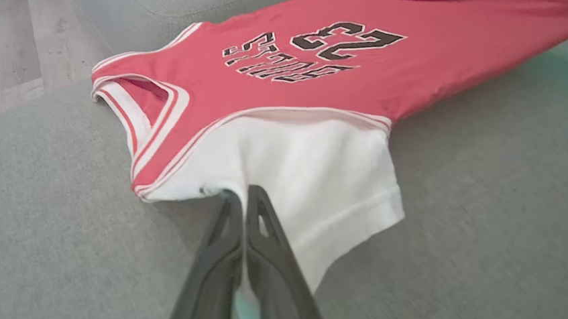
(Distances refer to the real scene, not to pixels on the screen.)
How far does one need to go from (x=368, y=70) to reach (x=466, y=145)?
96 millimetres

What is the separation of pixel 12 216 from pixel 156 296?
136 millimetres

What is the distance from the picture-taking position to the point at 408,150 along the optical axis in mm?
259

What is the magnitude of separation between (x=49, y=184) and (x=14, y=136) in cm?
9.6

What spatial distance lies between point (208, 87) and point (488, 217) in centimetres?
23.6

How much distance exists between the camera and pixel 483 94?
30.6 centimetres

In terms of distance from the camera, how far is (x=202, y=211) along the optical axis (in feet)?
0.717

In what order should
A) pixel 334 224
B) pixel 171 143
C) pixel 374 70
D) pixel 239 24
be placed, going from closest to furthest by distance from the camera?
pixel 334 224 < pixel 171 143 < pixel 374 70 < pixel 239 24

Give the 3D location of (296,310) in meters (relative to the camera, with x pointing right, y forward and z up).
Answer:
(0.002, 0.065, -0.030)

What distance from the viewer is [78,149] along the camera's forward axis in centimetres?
26.0

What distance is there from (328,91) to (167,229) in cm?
16.1

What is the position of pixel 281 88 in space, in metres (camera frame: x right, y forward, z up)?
(-0.002, 0.280, 0.060)

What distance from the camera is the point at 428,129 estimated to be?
10.80 inches

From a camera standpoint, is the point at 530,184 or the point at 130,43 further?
the point at 130,43

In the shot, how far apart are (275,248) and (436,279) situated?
0.158m

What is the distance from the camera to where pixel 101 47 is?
3.646ft

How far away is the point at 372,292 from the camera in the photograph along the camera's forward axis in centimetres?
19.2

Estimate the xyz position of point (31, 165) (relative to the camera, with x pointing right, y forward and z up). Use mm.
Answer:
(-213, 249, -4)

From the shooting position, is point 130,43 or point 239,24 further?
point 130,43

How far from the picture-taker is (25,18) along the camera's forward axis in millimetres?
1295

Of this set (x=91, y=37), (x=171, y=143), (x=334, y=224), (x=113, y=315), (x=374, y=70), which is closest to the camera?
(x=334, y=224)

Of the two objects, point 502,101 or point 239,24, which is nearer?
point 502,101

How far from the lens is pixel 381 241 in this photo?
0.695 ft
